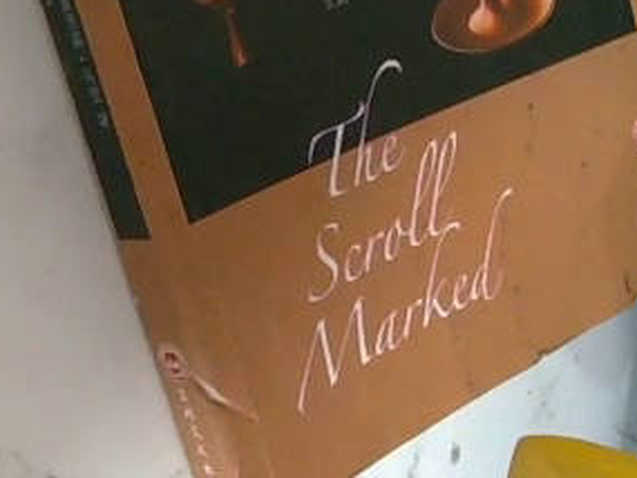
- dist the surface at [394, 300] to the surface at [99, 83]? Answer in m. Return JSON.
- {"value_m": 0.08}
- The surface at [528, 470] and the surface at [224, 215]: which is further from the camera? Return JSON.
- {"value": "surface at [224, 215]"}
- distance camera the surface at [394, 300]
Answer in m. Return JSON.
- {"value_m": 0.19}
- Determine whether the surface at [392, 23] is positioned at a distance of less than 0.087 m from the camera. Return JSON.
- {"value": false}
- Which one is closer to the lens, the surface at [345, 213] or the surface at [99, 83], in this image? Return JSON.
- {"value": "surface at [99, 83]"}
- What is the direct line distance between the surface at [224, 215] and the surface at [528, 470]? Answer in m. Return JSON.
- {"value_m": 0.08}
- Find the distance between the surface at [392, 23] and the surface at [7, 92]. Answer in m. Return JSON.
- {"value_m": 0.08}
